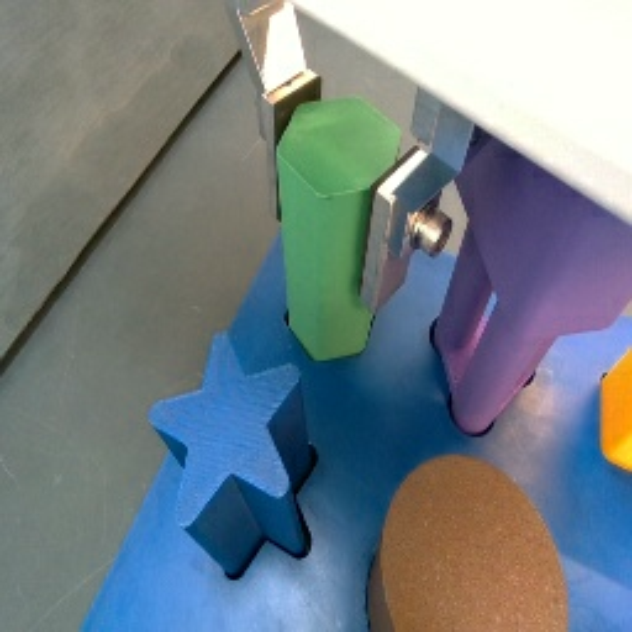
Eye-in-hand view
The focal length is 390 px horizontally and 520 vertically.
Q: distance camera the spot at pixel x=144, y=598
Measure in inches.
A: ~5.2 inches
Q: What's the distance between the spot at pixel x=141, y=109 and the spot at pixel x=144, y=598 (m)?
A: ~0.281 metres
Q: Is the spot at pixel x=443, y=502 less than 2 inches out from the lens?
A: No
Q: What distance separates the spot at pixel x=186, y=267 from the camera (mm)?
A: ~268 millimetres
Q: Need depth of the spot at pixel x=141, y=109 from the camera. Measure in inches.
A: ~12.3 inches
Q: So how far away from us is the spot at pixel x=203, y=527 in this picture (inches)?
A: ~3.9 inches
